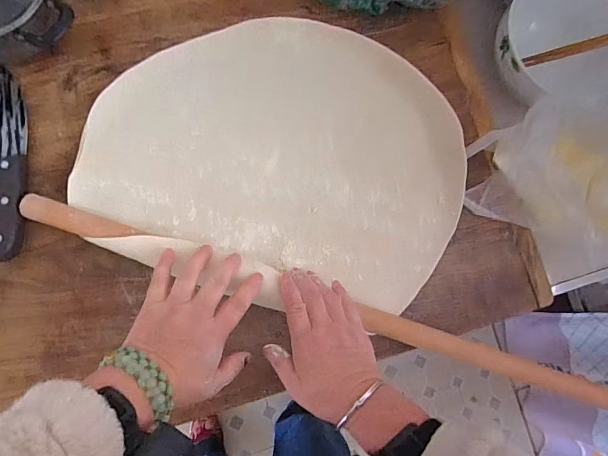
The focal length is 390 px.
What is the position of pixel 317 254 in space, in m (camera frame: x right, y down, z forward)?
(0.015, 0.032, 0.447)

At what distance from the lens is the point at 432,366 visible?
1.21 m

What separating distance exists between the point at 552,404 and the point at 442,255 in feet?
3.28

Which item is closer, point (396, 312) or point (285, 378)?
point (285, 378)

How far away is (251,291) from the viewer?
0.38 m

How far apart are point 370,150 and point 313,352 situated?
0.25m

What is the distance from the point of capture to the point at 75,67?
458mm

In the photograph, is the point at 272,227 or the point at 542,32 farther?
the point at 542,32

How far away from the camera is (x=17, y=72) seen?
1.454ft

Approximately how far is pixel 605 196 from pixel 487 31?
25.8cm

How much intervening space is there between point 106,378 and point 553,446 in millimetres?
1389

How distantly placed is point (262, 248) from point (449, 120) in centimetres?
26.2

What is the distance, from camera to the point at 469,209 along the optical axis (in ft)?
1.61

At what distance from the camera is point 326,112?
1.557ft

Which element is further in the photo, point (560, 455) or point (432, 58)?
point (560, 455)

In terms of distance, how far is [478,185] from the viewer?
491 mm

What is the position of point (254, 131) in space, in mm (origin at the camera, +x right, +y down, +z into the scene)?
(-58, -109, 458)

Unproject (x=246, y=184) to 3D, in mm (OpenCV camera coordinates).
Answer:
(-66, -47, 448)

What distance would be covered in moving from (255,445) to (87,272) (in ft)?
2.99

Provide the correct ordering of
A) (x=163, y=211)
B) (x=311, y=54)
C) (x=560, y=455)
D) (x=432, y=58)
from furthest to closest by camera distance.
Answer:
(x=560, y=455) > (x=432, y=58) > (x=311, y=54) > (x=163, y=211)

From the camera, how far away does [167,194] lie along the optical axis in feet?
1.42

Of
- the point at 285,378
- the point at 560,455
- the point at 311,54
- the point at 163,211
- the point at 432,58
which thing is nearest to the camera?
the point at 285,378

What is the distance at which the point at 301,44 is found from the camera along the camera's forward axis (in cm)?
47.4
